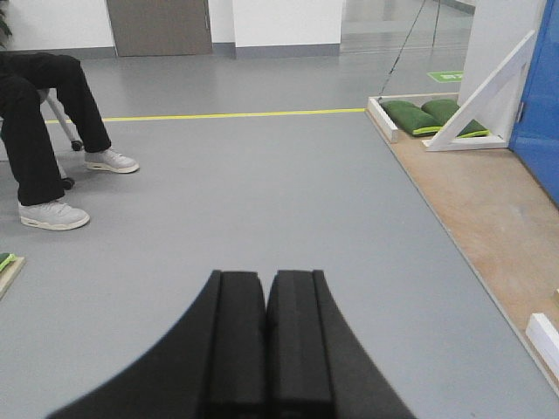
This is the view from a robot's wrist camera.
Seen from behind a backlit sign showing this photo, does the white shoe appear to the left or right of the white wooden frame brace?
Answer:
right
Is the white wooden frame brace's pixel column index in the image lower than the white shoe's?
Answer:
no
